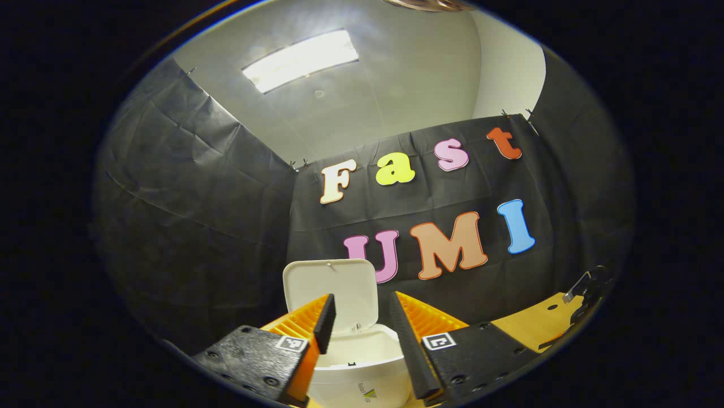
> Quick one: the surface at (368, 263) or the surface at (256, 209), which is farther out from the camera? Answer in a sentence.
The surface at (256, 209), it's more distant.
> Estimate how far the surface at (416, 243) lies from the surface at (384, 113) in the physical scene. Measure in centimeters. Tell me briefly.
approx 204 centimetres
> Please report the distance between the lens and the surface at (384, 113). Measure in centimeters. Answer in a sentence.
It's roughly 207 centimetres from the lens.
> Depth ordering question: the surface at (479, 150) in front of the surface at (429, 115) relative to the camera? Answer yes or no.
Yes.
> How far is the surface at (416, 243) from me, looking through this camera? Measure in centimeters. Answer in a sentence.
I'd estimate 76 centimetres.
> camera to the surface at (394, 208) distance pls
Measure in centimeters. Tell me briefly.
Roughly 87 centimetres.
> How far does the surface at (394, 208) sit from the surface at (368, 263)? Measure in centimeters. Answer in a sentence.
I get 56 centimetres.
